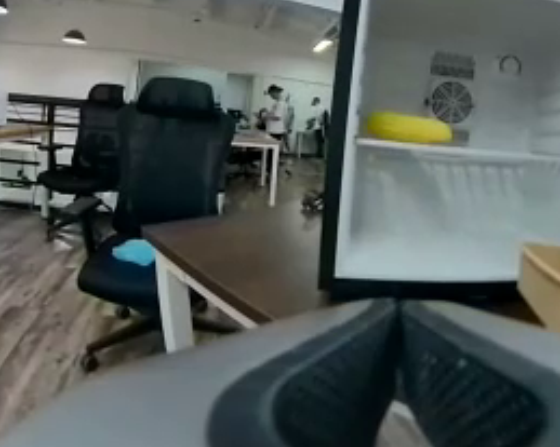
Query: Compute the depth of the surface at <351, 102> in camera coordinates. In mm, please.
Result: approx. 371 millimetres
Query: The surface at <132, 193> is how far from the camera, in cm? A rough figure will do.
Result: approx. 146 centimetres
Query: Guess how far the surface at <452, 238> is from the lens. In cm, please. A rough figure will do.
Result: approx. 54 centimetres
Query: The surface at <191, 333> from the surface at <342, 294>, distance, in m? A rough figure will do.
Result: approx. 0.47 metres
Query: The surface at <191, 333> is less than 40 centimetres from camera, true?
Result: no
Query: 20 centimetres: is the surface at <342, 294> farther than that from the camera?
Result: yes
